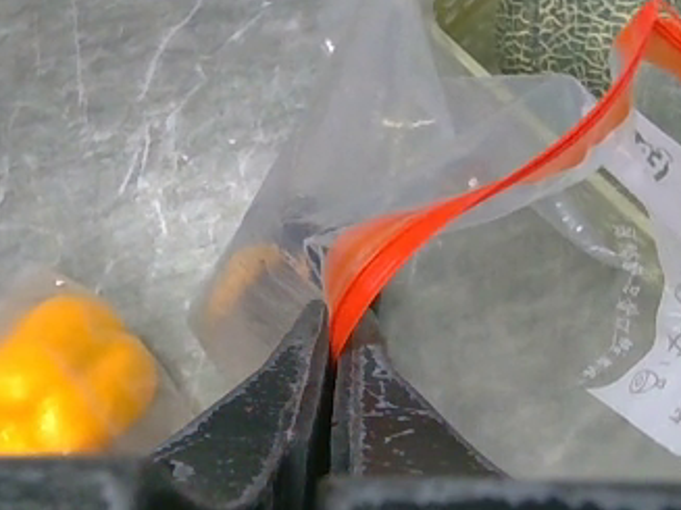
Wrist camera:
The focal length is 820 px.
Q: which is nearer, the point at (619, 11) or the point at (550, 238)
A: Closer: the point at (619, 11)
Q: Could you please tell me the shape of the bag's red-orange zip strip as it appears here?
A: A long, curved strip.
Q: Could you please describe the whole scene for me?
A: A worn, dark gripper holds the colored seal of a clear plastic bag over a scuffed grey surface. A shiny yellow-orange item in clear wrapping sits to the left, and something with a net-like green texture is at the top right. White markings or labels with dark print can be seen on the right side.
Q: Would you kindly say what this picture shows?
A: A dark gripper is pinching the red-orange edge of a clear plastic zip bag above a scratched grey surface.
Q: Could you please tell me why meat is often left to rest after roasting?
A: Resting helps the meat keep more of its juices when it is sliced.
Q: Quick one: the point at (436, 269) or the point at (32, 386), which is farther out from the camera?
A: Looks like the point at (436, 269).
